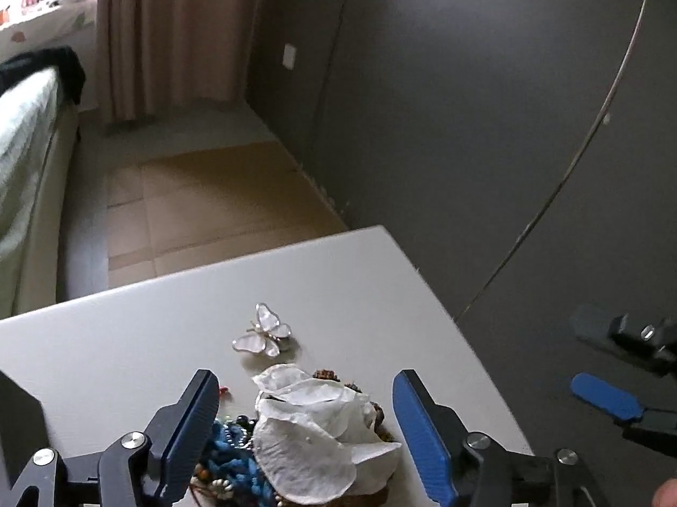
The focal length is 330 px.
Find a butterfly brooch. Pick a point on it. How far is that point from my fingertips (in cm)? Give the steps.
Where the fingertips would meet: pixel (303, 374), depth ≈ 13.1 cm
Butterfly brooch: pixel (269, 336), depth ≈ 22.4 cm
Ahead = object depth - fingertip depth = 22.4 - 13.1 = 9.3 cm
Right of the fingertips ≈ -2.3 cm
Down from the fingertips ≈ -0.2 cm
Straight-line distance = sqrt(ahead^2 + right^2 + down^2) = sqrt(9.3^2 + (-2.3)^2 + (-0.2)^2) = 9.6 cm
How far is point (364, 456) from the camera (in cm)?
14.1
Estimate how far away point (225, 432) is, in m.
0.170
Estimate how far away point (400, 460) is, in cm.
18.5
